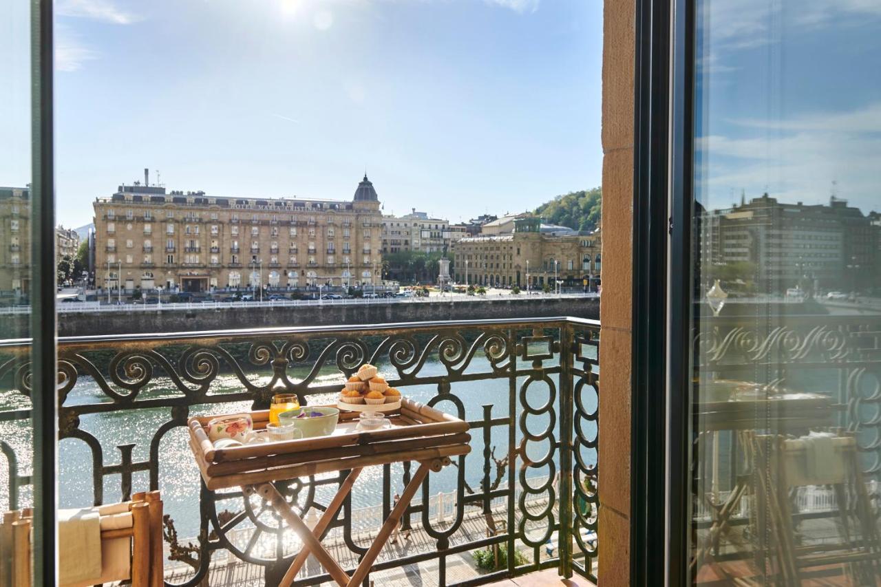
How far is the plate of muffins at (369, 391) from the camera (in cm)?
202.1
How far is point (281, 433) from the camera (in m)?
1.618
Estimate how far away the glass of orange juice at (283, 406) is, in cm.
187.5
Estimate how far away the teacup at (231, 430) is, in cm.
167.8
